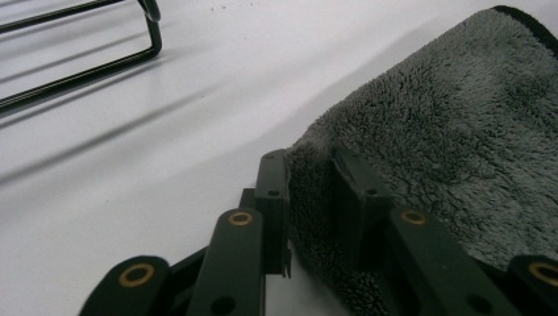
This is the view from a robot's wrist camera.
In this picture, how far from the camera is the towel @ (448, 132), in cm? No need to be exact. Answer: roughly 10 cm
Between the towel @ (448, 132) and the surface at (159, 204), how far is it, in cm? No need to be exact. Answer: roughly 11 cm
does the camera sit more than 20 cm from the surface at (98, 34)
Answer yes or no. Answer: no
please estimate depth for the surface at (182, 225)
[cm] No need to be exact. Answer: roughly 10 cm
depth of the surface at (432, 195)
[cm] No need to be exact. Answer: roughly 10 cm
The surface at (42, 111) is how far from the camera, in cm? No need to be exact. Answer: roughly 11 cm
